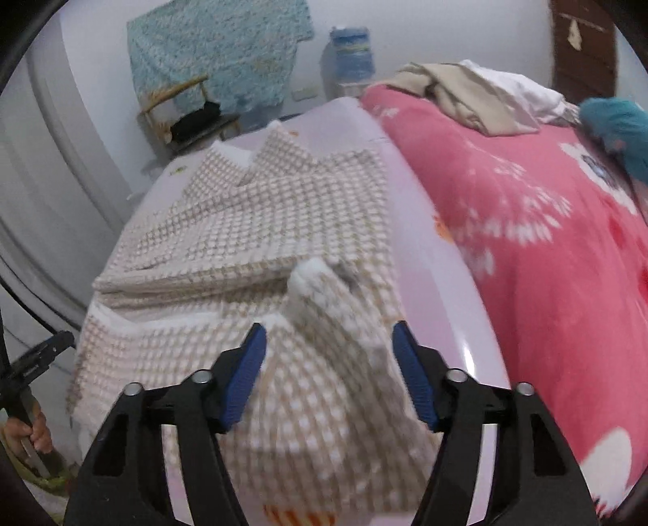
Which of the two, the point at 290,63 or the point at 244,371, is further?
the point at 290,63

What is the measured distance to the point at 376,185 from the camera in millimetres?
252

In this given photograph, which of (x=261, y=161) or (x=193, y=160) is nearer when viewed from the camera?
(x=261, y=161)

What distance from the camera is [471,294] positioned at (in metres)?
0.185

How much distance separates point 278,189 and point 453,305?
0.222 meters

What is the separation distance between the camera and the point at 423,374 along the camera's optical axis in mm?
78

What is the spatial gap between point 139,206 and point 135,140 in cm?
141.1

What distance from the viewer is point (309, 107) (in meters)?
1.475

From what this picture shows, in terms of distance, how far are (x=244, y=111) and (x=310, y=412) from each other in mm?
1745

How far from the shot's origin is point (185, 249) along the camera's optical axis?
10.16 inches

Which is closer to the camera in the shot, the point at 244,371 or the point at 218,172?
the point at 244,371

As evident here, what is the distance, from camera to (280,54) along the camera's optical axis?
1150 millimetres

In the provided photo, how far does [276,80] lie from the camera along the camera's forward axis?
1288 mm

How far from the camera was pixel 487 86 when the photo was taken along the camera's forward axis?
278mm

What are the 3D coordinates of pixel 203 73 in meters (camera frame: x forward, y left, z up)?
(1.143, 0.855, 1.311)

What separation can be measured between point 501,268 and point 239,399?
0.215 m

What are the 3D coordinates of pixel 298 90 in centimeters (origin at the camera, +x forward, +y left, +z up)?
(137.0, 20.9, 119.0)
